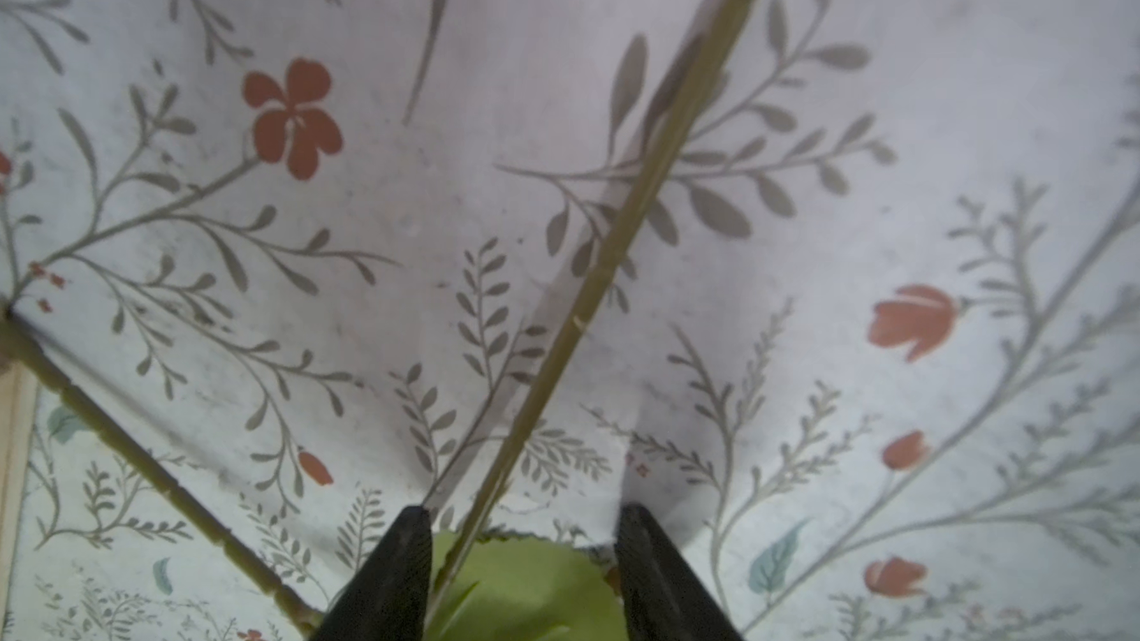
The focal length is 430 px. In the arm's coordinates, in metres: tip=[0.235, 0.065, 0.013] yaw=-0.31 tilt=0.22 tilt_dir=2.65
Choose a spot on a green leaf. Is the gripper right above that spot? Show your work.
Green leaf: at (533, 585)
Going straight down, the gripper lands at: (531, 509)
Offset right in the picture ≈ 0.001 m
Offset up in the picture ≈ -0.020 m
Picture right, in the arm's axes = (cos(yaw), sin(yaw)) = (cos(-0.31), sin(-0.31)) = (0.952, -0.305)
Picture up, in the arm's axes = (-sin(yaw), cos(yaw)) = (0.305, 0.952)
Move = offset right × picture right + offset up × picture up = 0.001 × (0.952, -0.305) + (-0.020) × (0.305, 0.952) = (-0.005, -0.019) m
Target = tip + move = (0.235, 0.065) + (-0.005, -0.019) = (0.230, 0.046) m
Length of the move = √((-0.005)² + (-0.019)²) = 0.01965 m
Lined up (within 0.02 m)? 0.01965 < 0.02, so yes
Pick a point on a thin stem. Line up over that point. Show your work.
Thin stem: at (611, 259)
Going straight down, the gripper lands at: (531, 509)
Offset right in the picture ≈ 0.012 m
Offset up in the picture ≈ 0.060 m
Picture right, in the arm's axes = (cos(yaw), sin(yaw)) = (cos(-0.31), sin(-0.31)) = (0.952, -0.305)
Picture up, in the arm's axes = (-sin(yaw), cos(yaw)) = (0.305, 0.952)
Move = offset right × picture right + offset up × picture up = 0.012 × (0.952, -0.305) + 0.060 × (0.305, 0.952) = (0.030, 0.053) m
Target = tip + move = (0.235, 0.065) + (0.030, 0.053) = (0.265, 0.118) m
Length of the move = √(0.030² + 0.053²) = 0.061 m
Lined up to begin with (within 0.02 m)? 0.061 ≥ 0.02, so no
